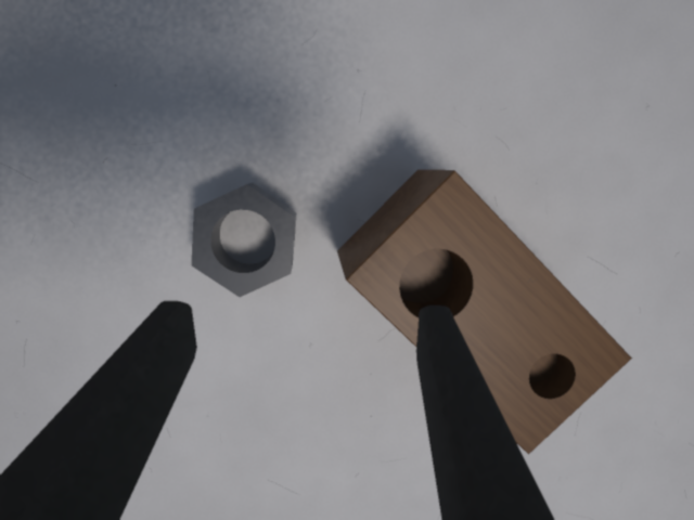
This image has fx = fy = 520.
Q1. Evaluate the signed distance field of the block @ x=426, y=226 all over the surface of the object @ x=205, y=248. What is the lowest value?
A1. 18 mm

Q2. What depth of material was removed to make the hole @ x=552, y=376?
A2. 14 mm

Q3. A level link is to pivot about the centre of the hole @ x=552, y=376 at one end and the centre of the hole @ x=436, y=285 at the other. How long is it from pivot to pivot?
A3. 52 mm

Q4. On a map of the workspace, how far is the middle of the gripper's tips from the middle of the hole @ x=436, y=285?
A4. 42 mm

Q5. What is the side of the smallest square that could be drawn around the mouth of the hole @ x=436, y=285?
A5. 25 mm

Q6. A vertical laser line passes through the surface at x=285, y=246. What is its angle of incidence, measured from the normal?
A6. 0 deg

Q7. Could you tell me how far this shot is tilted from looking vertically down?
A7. 11 deg

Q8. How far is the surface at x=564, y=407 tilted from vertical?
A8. 90 deg

